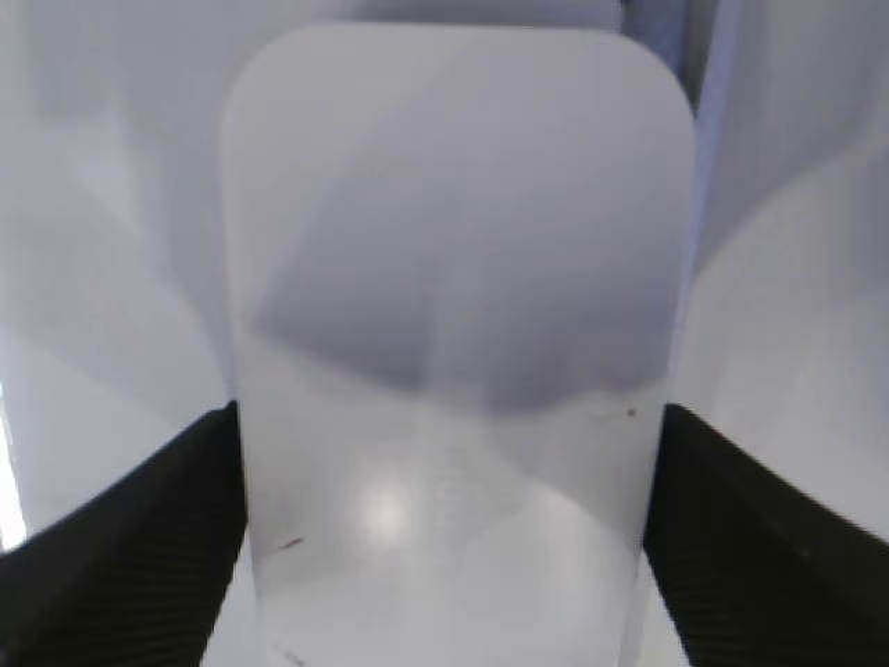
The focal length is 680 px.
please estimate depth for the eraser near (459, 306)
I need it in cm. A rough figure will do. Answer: 9 centimetres
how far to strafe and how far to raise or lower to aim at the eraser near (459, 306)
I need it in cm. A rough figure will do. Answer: Right: 0 centimetres, then up: 4 centimetres
